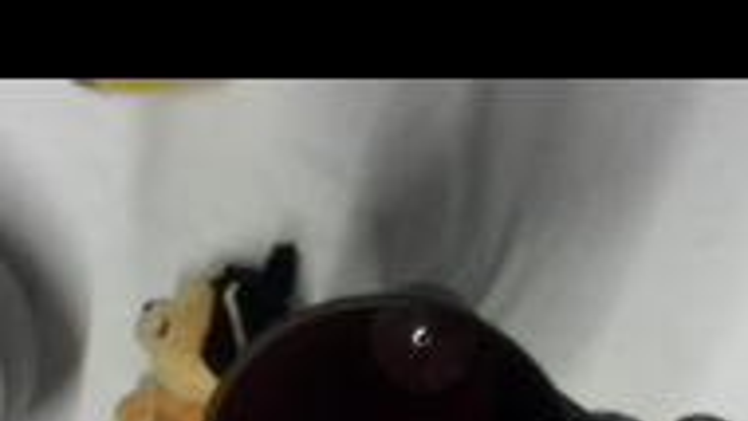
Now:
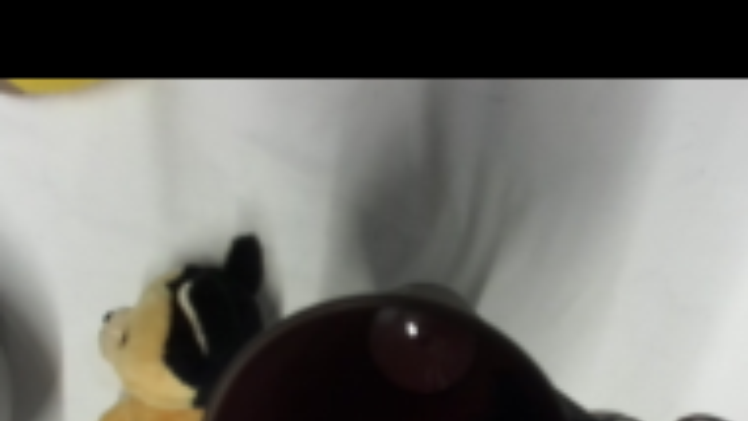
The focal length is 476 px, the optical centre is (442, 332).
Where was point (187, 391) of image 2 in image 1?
[215, 384]
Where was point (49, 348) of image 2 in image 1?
[78, 327]
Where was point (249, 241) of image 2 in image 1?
[288, 249]
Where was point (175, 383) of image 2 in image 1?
[207, 376]
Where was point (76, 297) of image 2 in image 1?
[113, 282]
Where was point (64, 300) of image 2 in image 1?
[101, 284]
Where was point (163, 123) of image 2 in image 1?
[222, 130]
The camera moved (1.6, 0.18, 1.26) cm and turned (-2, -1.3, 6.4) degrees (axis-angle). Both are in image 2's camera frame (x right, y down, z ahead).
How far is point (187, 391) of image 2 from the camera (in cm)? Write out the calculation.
In image 1: (215, 384)
Lens distortion: small
Without the rotation = (215, 384) rotated by (2, 1.3, -6.4) degrees = (235, 391)
Disparity in x = 235 - 187 = 48 px
Pixels from centre = 235 - 442 = -207 px
Depth = (focal length * move right - pixels from centre * move ahead) / disparity = (476 * 1.6 - (-207) * 1.26) / 48 = (761.6 - (-260.82)) / 48 = 1022.42 / 48 = 21.3 cm
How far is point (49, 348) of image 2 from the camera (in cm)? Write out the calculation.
In image 1: (78, 327)
Lens distortion: small
Without the rotation = (78, 327) rotated by (2, 1.3, -6.4) degrees = (96, 350)
Disparity in x = 96 - 49 = 47 px
Pixels from centre = 96 - 442 = -346 px
Depth = (focal length * move right - pixels from centre * move ahead) / disparity = (476 * 1.6 - (-346) * 1.26) / 47 = (761.6 - (-435.96)) / 47 = 1197.56 / 47 = 25.5 cm
